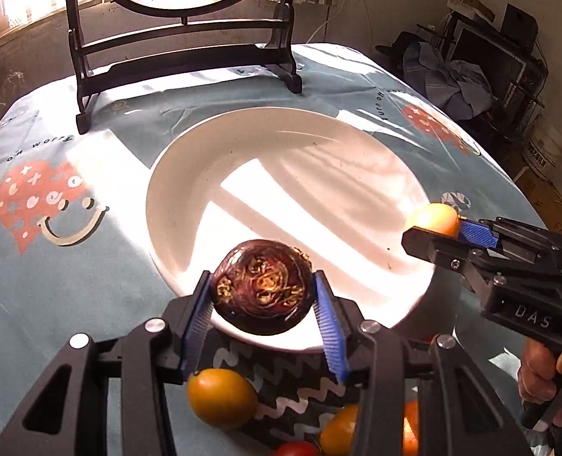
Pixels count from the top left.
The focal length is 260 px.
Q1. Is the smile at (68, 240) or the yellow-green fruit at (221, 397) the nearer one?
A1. yellow-green fruit

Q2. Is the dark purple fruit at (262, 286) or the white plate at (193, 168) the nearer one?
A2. dark purple fruit

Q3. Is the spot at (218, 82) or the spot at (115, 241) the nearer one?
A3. spot at (115, 241)

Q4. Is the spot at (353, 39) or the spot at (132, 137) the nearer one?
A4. spot at (132, 137)

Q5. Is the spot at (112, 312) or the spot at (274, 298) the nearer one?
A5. spot at (274, 298)

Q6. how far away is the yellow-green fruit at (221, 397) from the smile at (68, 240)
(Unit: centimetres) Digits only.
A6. 18.7

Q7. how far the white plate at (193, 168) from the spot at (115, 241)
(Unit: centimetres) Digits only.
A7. 9.9

